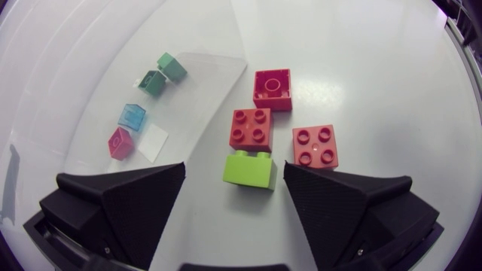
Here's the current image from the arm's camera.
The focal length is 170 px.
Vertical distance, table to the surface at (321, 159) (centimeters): 2.0
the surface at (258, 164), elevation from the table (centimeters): 3.1
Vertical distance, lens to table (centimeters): 13.8
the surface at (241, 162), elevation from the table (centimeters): 3.1
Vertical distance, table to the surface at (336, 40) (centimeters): 0.0
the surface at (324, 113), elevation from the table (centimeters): 0.0
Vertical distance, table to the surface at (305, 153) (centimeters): 2.1
